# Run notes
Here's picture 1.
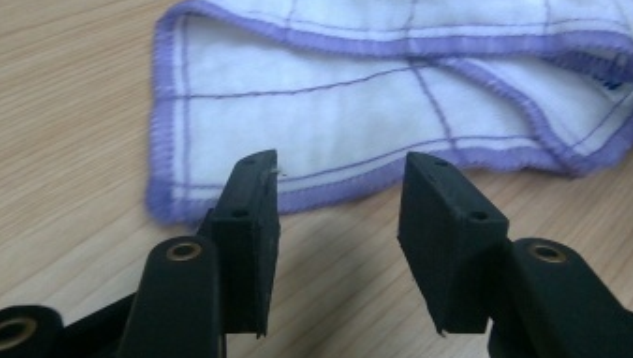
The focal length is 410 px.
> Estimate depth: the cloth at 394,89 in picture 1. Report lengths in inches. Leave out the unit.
5.6
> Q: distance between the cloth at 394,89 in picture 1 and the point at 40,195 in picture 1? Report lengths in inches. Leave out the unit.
4.7
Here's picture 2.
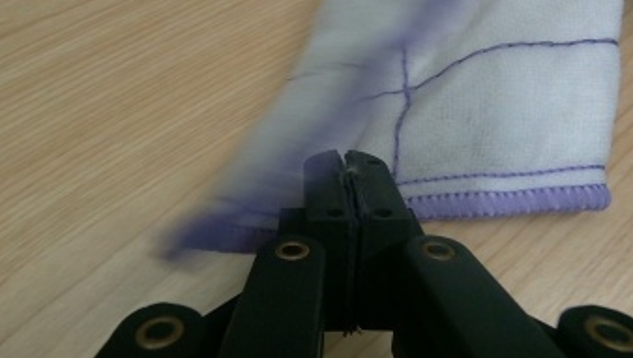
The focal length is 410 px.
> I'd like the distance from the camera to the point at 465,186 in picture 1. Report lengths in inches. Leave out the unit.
3.2
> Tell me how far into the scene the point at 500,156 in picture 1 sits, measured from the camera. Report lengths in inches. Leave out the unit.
5.0
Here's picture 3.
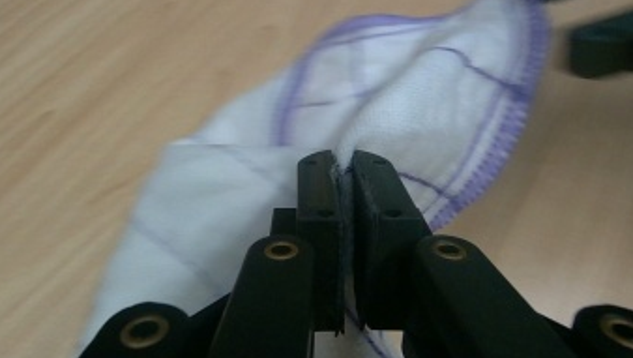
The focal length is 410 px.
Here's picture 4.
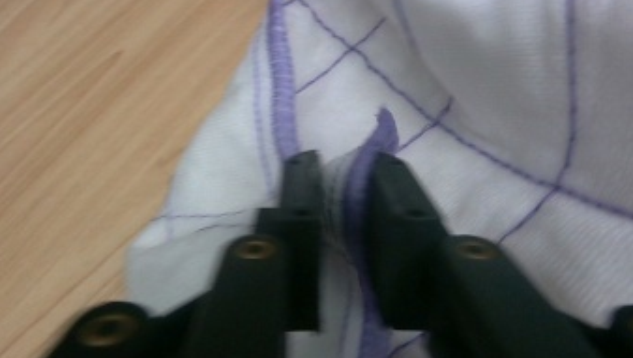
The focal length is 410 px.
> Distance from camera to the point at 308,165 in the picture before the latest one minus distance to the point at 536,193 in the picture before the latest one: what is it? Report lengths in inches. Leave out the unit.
-3.7
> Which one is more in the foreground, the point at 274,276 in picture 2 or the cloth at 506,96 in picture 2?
point at 274,276 in picture 2
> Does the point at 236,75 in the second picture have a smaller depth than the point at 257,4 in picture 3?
yes
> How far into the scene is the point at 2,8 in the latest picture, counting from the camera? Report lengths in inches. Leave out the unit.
7.7
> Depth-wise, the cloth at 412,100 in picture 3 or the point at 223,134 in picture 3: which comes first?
cloth at 412,100 in picture 3
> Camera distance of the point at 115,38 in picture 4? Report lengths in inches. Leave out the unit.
6.9
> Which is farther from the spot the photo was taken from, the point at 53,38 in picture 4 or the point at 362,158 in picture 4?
point at 53,38 in picture 4
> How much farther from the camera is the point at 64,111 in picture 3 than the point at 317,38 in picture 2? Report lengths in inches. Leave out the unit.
2.8
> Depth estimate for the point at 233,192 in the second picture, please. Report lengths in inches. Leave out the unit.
4.6
